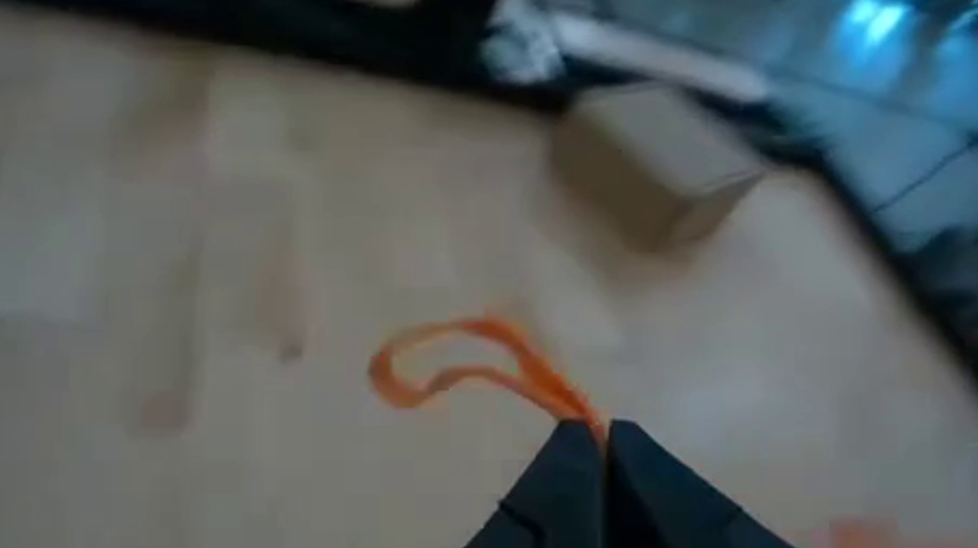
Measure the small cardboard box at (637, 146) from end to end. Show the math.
Real size ≈ 12.8 cm
Opposite edges: (581, 99), (723, 220)
Size in the image = √((723 − 581)² + (220 − 99)²) = 187 px
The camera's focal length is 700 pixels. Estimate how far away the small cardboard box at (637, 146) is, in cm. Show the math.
Depth = focal length × real size / size in the image = 700 × 12.8 / 187 = 47.9 cm
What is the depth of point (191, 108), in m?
0.39
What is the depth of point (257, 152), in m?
0.39
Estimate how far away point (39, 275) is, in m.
0.29
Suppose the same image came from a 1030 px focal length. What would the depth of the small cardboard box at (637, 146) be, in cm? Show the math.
Depth = focal length × real size / size in the image = 1030 × 12.8 / 187 = 70.5 cm
